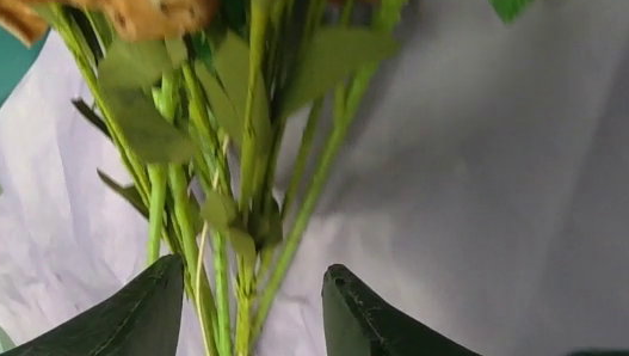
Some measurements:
Question: Given the surface at 148,86 and the surface at 610,335, return the one farther from the camera.
Answer: the surface at 148,86

Question: Estimate the camera's range to the surface at 609,5.
Answer: 10.9 centimetres

Question: How much further away from here is the surface at 0,7 than the surface at 544,26?
Answer: 6.6 centimetres

Question: Does the gap between the lens and the surface at 314,249 exceed 8 centimetres? Yes or no?
Answer: yes

